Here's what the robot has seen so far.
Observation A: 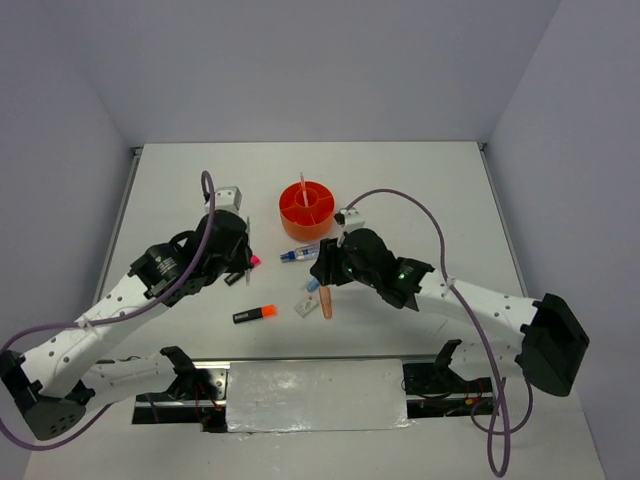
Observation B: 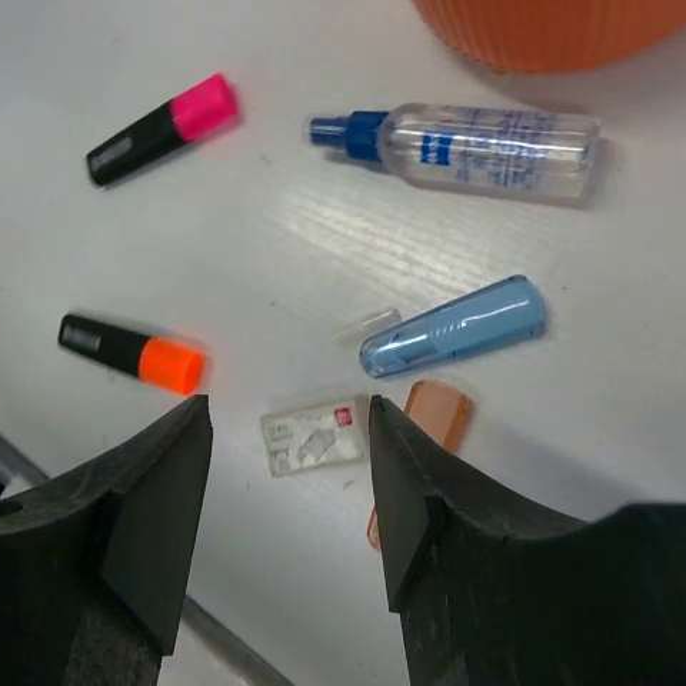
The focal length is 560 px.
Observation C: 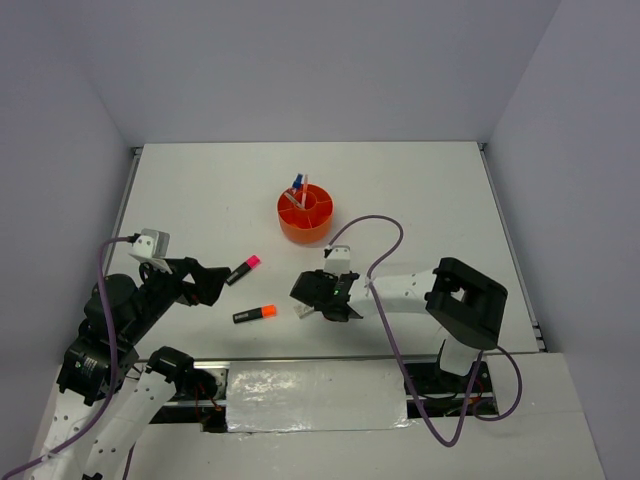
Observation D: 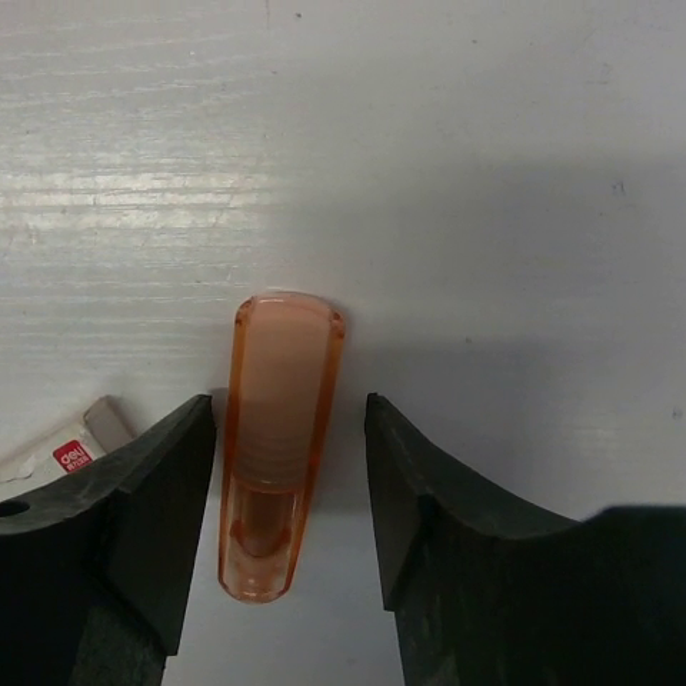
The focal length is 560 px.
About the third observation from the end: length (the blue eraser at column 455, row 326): 8.5 centimeters.
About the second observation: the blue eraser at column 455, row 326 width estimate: 2.6 centimeters.
